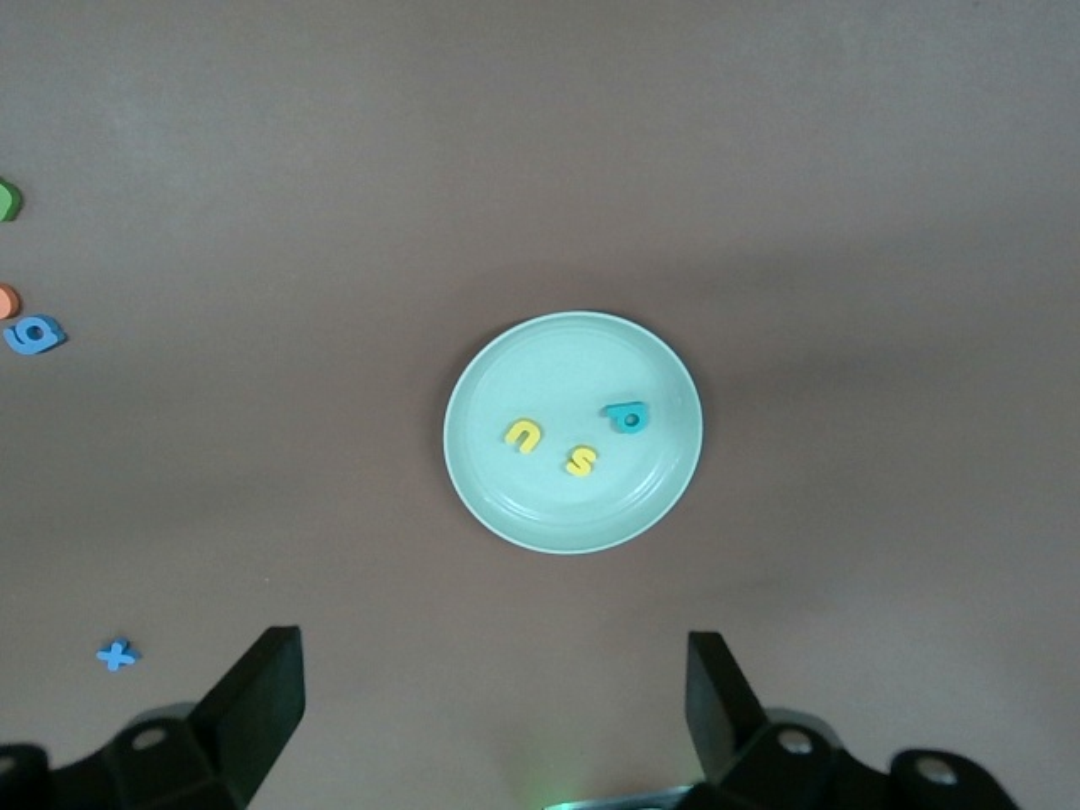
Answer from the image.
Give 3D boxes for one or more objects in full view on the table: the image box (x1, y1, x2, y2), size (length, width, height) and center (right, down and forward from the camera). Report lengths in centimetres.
turquoise plate: [444, 312, 702, 554], [19.4, 19.0, 1.9], [2.5, 2.5, 51.2] cm

